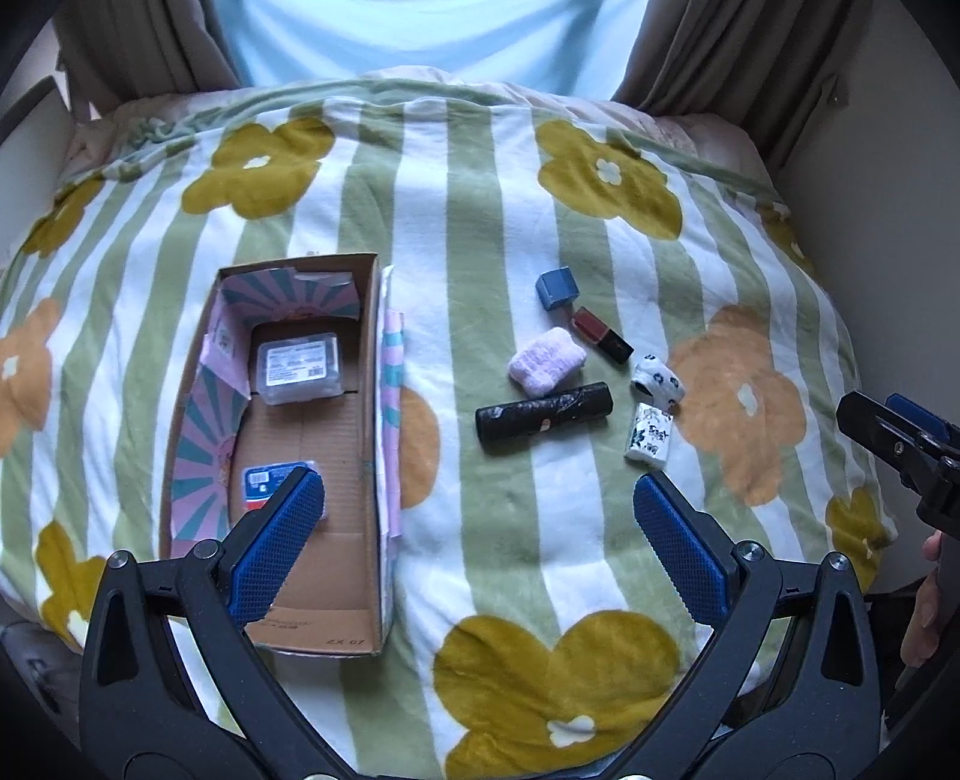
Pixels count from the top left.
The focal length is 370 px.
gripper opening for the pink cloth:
5.2 centimetres
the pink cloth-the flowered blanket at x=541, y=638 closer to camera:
The flowered blanket
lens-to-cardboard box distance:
27.4 centimetres
